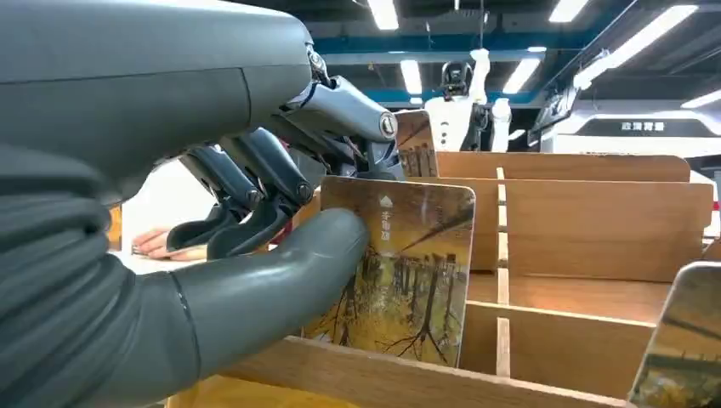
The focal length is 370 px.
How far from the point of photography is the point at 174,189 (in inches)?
23.06

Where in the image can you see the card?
(403,272)

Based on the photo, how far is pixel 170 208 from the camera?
57.8 cm
